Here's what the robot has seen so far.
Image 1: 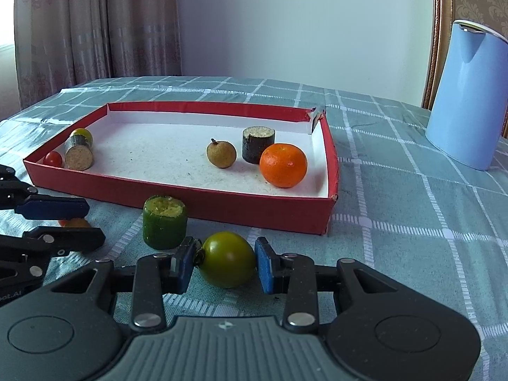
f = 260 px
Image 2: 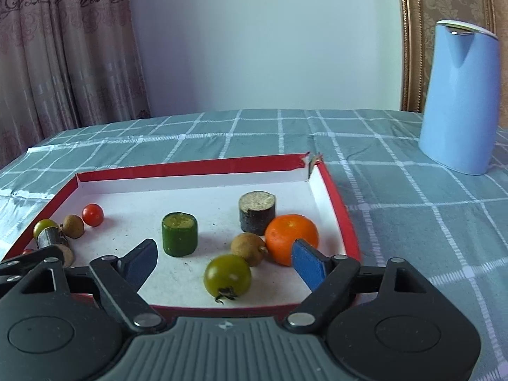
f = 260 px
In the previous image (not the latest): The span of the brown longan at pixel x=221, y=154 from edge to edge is 3.1 cm.
